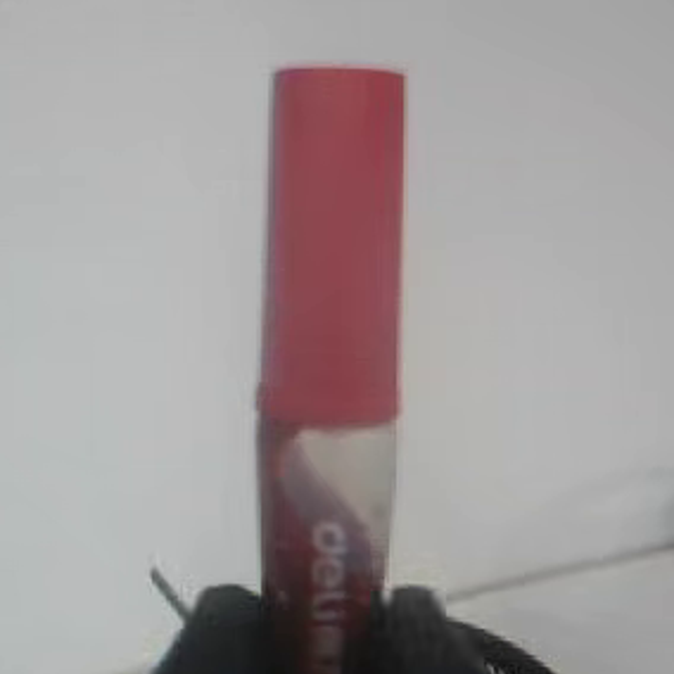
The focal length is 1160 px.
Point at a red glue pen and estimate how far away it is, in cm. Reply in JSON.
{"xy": [328, 395], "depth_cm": 10.5}
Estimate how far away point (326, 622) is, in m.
0.107
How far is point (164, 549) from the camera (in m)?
0.419
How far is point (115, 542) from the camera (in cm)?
41.9
